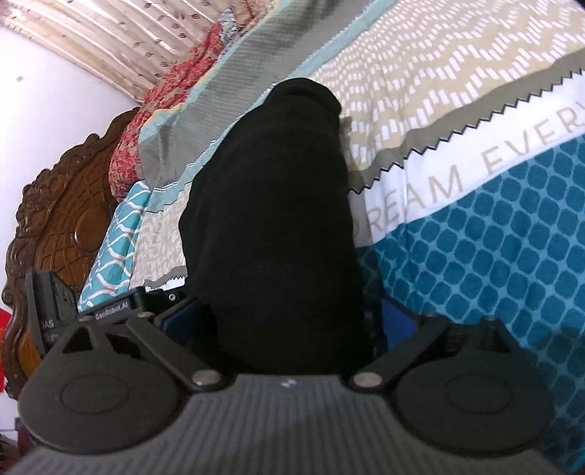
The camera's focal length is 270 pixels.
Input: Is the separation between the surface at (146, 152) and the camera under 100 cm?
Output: Yes
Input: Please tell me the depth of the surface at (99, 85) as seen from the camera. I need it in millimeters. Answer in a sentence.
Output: The distance between the lens and the surface at (99, 85) is 1261 mm.
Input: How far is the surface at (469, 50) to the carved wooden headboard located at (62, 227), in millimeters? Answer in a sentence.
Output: The distance separating the surface at (469, 50) and the carved wooden headboard located at (62, 227) is roughly 1386 mm.
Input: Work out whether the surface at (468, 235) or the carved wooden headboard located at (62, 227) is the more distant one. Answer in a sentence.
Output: Between the surface at (468, 235) and the carved wooden headboard located at (62, 227), the one lying at greater depth is the carved wooden headboard located at (62, 227).
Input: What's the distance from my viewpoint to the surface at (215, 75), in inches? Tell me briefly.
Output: The surface at (215, 75) is at a depth of 24.0 in.
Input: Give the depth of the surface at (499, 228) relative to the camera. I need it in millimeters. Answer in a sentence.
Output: Along the camera's viewing axis, the surface at (499, 228) is 113 mm out.
